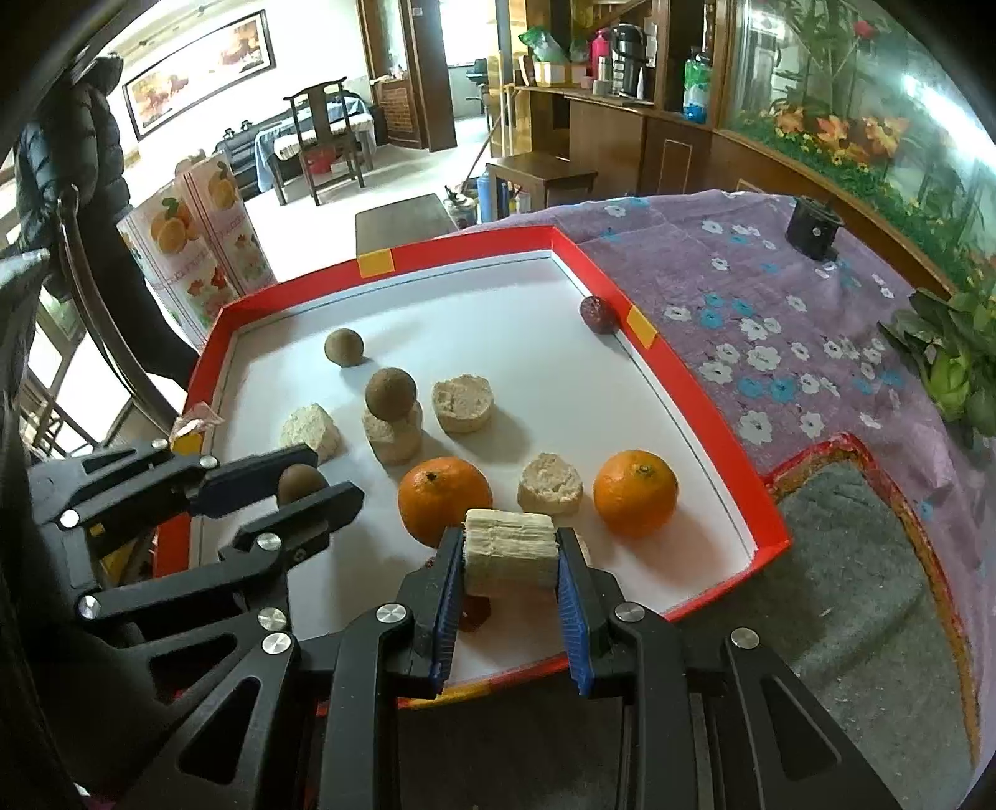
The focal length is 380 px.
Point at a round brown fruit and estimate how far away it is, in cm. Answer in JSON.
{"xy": [392, 392], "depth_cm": 14.6}
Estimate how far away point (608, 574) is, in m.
0.097
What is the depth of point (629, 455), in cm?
14.4
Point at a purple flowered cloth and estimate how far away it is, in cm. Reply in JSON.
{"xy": [776, 330], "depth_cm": 23.1}
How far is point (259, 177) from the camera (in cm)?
225.5
